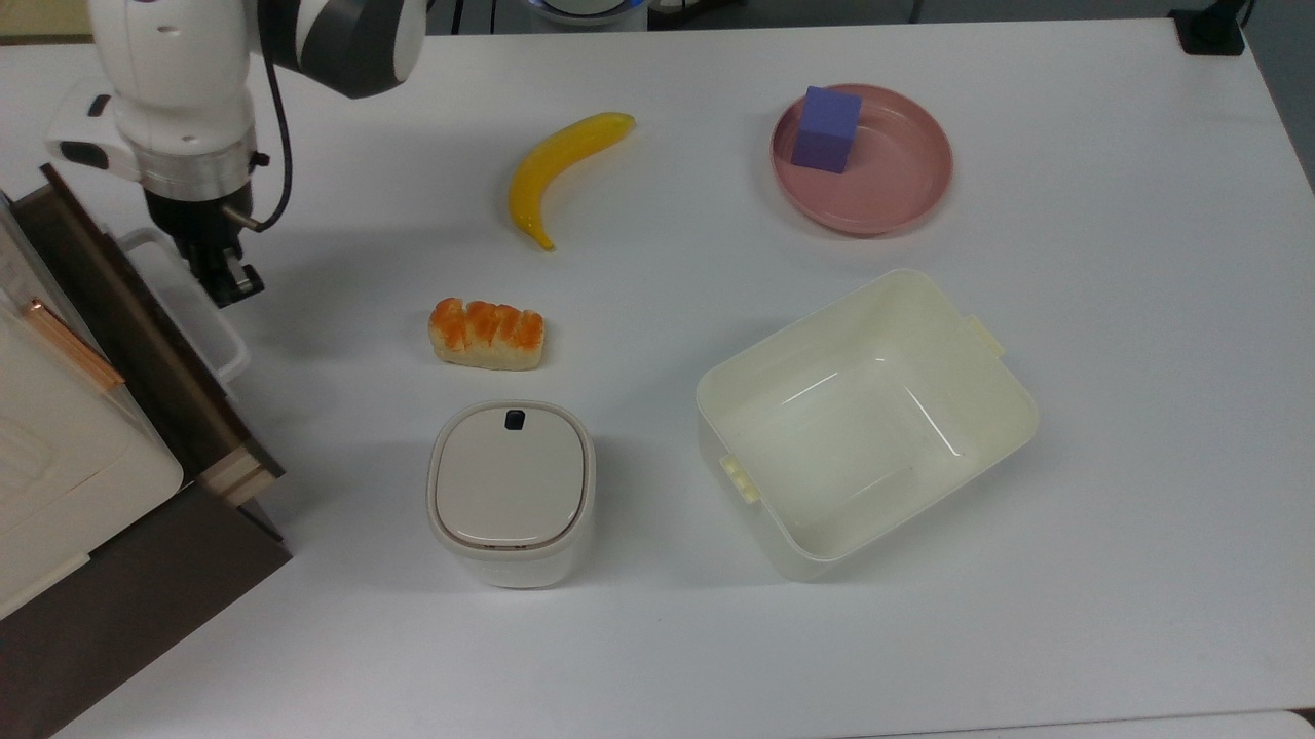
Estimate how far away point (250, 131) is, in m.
0.635
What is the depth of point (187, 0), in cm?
52.2
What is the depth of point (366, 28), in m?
0.601
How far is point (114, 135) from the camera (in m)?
0.609
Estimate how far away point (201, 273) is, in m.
0.743
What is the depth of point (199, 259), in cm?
72.6
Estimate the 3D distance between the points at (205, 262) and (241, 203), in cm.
8.3
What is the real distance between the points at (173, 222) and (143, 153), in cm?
7.5
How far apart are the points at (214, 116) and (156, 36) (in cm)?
7.2
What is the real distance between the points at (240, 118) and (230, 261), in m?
0.141
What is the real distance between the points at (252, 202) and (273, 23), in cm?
15.6
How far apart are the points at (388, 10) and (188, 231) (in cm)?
22.9
